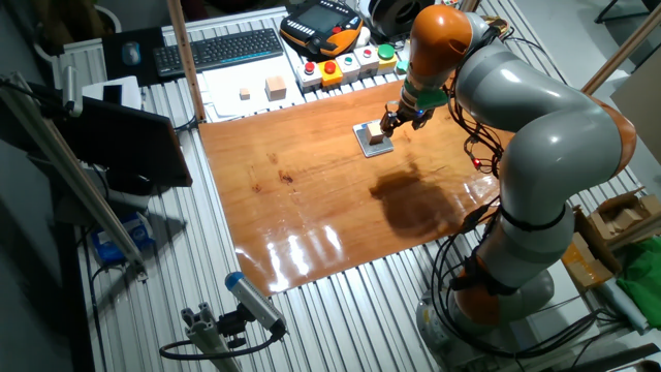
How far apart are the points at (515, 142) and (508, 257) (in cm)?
25.4
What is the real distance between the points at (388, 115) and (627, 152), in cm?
61.2
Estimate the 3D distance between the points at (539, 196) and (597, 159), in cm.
9.7
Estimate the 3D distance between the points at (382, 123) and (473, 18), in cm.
37.1
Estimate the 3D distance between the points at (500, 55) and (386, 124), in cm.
43.6
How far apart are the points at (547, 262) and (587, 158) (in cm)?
24.5
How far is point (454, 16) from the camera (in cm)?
95.6
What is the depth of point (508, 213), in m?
0.826
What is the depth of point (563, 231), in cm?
81.0
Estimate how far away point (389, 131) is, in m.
1.301
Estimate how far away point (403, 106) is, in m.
1.210
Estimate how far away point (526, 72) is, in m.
0.821
